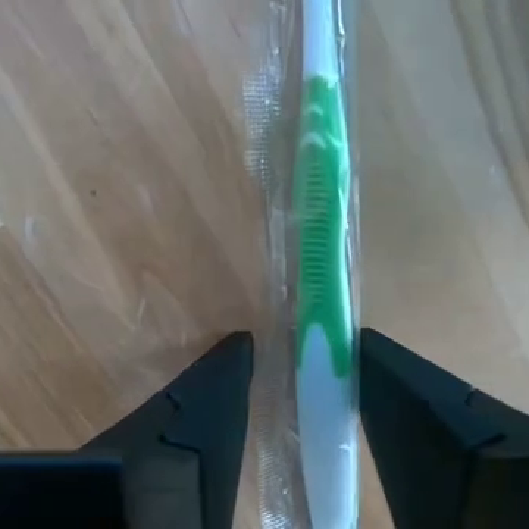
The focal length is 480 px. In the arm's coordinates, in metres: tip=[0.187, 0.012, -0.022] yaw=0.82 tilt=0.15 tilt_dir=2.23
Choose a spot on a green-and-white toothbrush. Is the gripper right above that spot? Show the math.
Green-and-white toothbrush: pixel (319, 279)
Going straight down, the gripper lands at: (308, 344)
Offset right in the picture ≈ 0.000 m
Offset up in the picture ≈ 0.019 m
Picture right, in the arm's axes = (cos(yaw), sin(yaw)) = (cos(0.82), sin(0.82)) = (0.682, 0.731)
Picture up, in the arm's axes = (-sin(yaw), cos(yaw)) = (-0.731, 0.682)
Move = offset right * picture right + offset up * picture up = 0.000 * (0.682, 0.731) + 0.019 * (-0.731, 0.682) = (-0.014, 0.013) m
Goal = tip + move = (0.187, 0.012) + (-0.014, 0.013) = (0.173, 0.025) m
Distance to move = sqrt((-0.014)^2 + 0.013^2) = 0.019 m
Lined up (within 0.02 m)? 0.019 < 0.02, so yes
